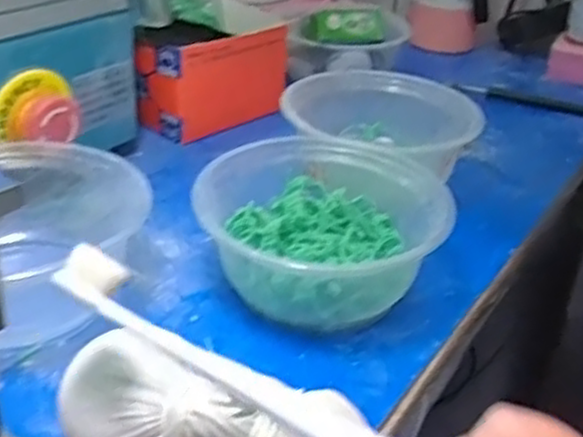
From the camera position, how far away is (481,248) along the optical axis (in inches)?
18.63

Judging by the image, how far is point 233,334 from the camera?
0.390 metres

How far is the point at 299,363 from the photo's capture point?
379mm

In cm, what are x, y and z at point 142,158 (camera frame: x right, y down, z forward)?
(-11.0, -4.5, 55.5)

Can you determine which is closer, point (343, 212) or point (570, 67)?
point (343, 212)

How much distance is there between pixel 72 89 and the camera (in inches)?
18.83

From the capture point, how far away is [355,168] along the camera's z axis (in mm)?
448

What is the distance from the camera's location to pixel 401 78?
526 millimetres

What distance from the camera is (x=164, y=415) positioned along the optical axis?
0.989ft

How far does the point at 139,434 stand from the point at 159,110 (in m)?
0.331

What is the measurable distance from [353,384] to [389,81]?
24.3 cm

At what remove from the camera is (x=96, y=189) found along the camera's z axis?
42.5 cm

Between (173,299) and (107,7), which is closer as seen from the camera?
(173,299)

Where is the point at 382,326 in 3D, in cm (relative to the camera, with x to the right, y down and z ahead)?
(4.9, 5.8, 40.7)

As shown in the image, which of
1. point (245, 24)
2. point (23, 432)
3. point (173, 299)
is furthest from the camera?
point (245, 24)

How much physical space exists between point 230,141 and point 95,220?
0.643 ft

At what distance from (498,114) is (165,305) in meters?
0.375

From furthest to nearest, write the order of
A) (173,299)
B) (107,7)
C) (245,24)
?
(245,24)
(107,7)
(173,299)

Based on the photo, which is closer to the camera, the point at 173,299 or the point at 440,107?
the point at 173,299

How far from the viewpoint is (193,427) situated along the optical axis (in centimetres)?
29.6

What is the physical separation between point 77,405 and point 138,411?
2.4 cm

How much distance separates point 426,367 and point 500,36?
1.692ft

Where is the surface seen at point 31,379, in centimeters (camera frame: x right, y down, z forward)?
(-12.1, 7.5, 36.1)
